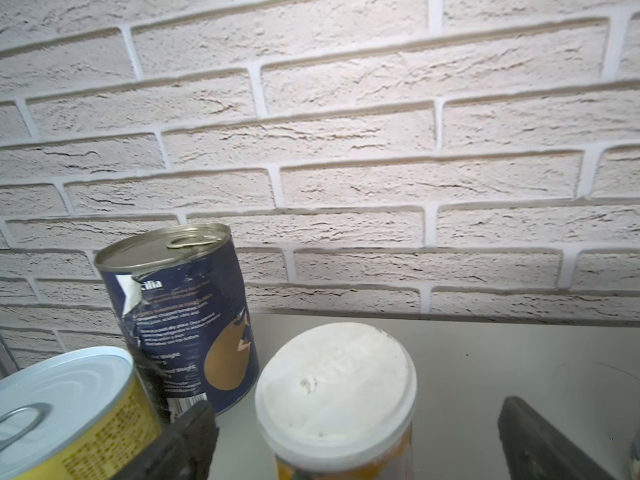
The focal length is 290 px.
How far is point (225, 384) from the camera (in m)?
0.19
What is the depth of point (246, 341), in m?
0.21
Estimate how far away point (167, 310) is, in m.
0.16
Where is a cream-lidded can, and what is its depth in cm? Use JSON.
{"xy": [335, 399], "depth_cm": 10.9}
